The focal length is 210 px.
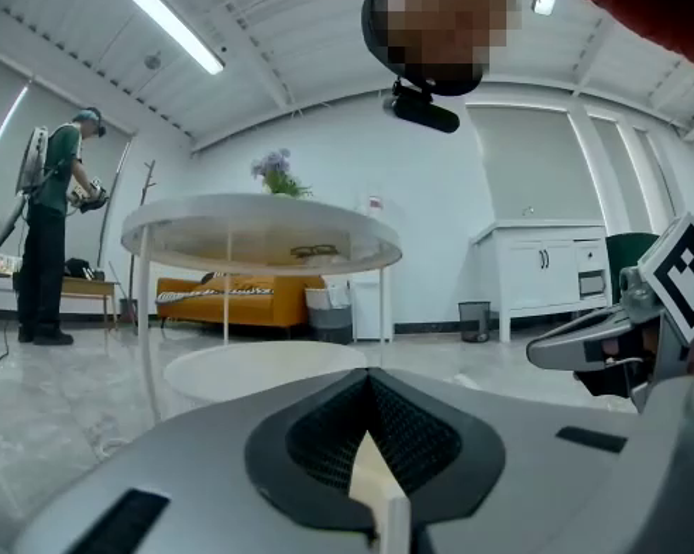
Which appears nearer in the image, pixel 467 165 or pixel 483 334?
pixel 483 334

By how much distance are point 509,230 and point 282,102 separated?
276.4cm

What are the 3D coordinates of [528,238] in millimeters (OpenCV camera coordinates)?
(1213, -244, 1144)

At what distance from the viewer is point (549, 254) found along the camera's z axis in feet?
3.608

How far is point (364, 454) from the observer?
0.395 metres

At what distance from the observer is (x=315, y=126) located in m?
2.244

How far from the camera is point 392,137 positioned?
1.963 metres

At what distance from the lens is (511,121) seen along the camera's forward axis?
1.654 meters

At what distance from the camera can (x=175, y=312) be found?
1743 mm

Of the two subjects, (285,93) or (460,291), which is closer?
(460,291)

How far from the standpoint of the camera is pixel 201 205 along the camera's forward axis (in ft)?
0.666

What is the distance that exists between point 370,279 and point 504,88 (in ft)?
9.286

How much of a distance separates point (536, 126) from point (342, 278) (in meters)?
2.805

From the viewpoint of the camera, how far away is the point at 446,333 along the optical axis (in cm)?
167.7

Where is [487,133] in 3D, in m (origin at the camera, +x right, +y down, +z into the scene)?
(1.481, -1.536, 1.728)

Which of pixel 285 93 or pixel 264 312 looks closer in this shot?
pixel 264 312

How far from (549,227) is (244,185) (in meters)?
3.114

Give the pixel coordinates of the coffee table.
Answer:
(263, 226)
